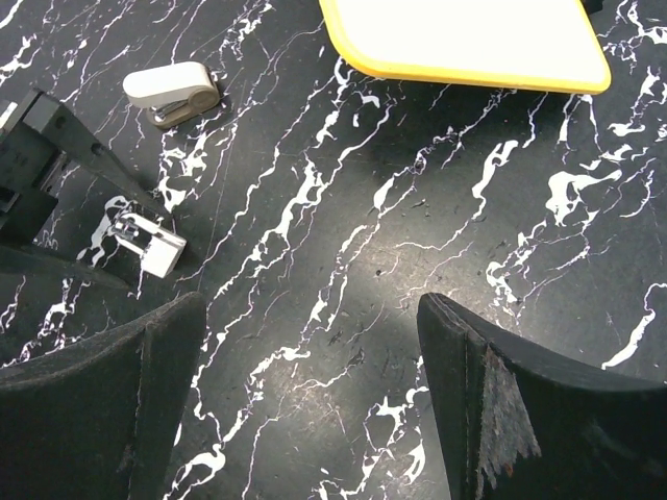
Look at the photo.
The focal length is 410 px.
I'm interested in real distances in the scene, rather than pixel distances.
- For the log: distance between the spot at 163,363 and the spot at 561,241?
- ~0.276 m
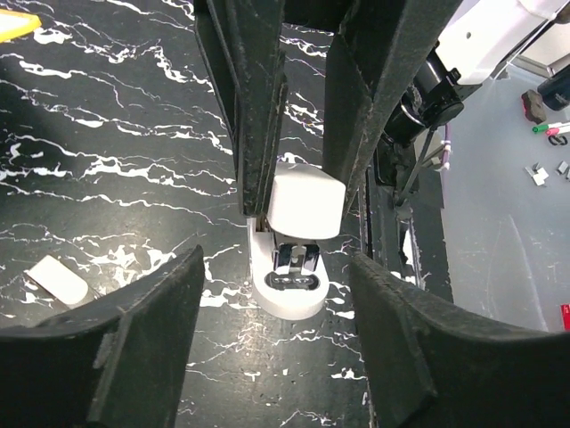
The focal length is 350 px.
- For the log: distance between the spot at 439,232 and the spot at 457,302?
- ~0.098 m
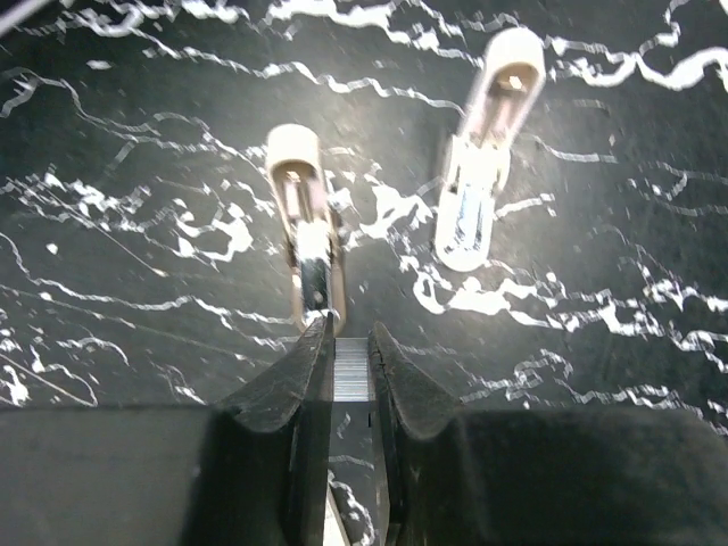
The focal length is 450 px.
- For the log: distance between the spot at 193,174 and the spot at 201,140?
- ~0.019 m
